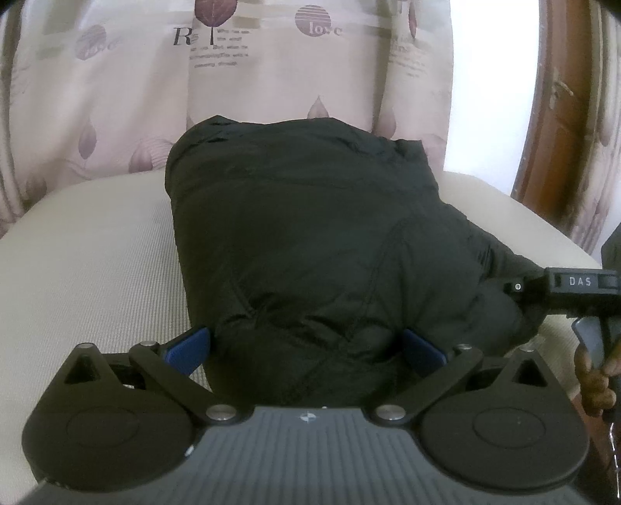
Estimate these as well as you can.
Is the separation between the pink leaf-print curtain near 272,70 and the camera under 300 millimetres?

no

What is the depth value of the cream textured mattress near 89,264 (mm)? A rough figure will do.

roughly 284 millimetres

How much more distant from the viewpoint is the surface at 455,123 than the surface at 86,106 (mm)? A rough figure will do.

roughly 263 millimetres

